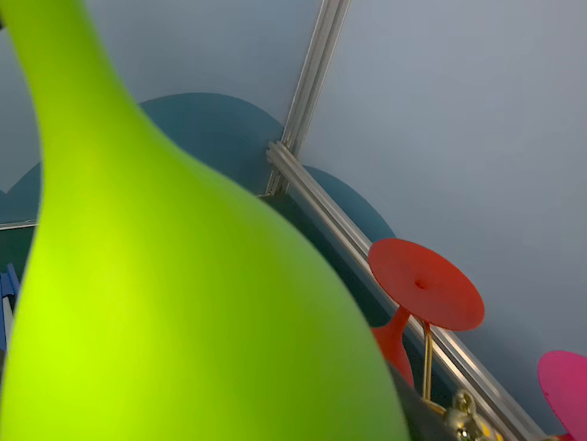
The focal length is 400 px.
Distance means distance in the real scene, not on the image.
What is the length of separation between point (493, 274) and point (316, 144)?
0.374 meters

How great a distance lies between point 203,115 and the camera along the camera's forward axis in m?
0.723

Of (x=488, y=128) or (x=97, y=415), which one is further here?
(x=488, y=128)

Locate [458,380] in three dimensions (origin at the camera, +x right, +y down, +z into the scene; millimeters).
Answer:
(196, 181, 599)

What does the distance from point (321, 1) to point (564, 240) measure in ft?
1.616

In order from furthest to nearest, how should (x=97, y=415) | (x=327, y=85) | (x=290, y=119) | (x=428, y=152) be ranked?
(x=290, y=119) → (x=327, y=85) → (x=428, y=152) → (x=97, y=415)

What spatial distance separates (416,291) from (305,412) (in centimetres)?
25.3

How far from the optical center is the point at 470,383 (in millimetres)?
593

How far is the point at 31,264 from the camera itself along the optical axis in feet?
0.195

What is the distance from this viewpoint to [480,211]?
594 mm

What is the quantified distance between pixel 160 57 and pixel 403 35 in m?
0.387

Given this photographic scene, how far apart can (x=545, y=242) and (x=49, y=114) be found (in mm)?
582

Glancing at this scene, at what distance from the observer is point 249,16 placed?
65.2 centimetres

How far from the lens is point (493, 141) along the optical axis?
0.564 m

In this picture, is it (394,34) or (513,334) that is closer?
(513,334)

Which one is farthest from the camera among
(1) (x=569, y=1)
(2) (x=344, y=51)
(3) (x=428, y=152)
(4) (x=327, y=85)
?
(4) (x=327, y=85)

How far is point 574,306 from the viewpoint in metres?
0.533

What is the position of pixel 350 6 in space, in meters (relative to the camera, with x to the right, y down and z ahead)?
(0.099, -0.358, 0.707)

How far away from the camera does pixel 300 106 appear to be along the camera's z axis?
0.818 meters

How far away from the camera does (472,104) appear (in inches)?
22.63

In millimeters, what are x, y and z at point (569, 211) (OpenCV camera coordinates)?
(290, -16, 517)

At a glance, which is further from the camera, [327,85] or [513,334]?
[327,85]

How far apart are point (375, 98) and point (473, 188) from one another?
0.206 meters
